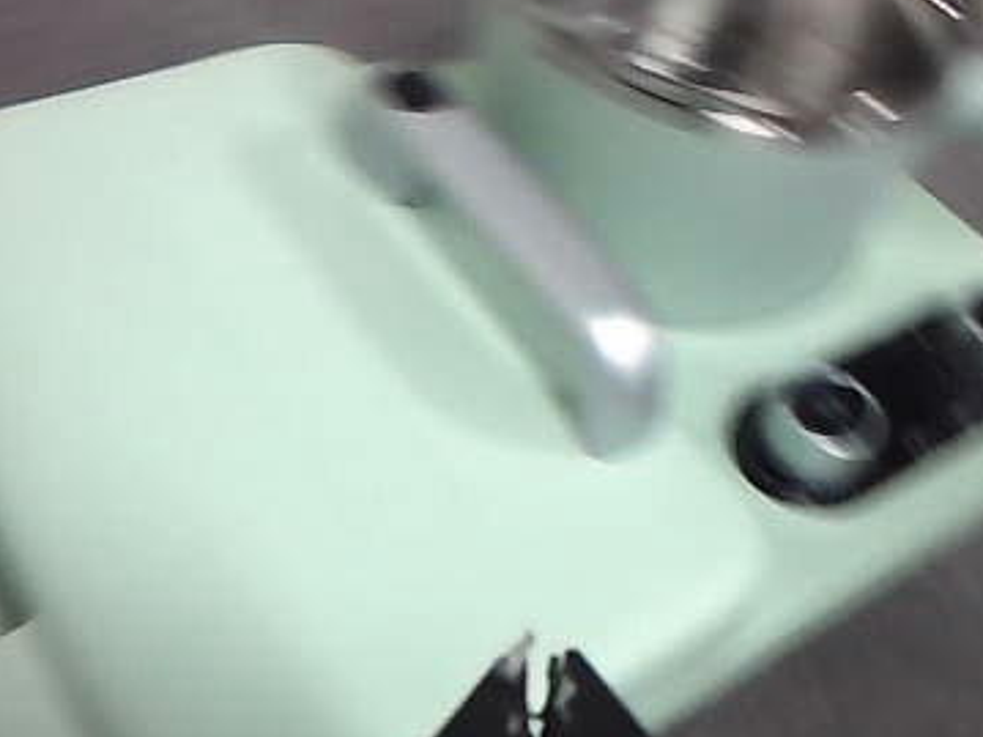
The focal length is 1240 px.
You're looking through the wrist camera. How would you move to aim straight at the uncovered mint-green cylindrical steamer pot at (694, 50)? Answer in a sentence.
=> Shift 5.7cm right and 2.9cm up.
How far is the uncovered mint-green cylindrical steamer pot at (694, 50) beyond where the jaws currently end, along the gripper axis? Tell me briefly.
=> About 38.0cm.
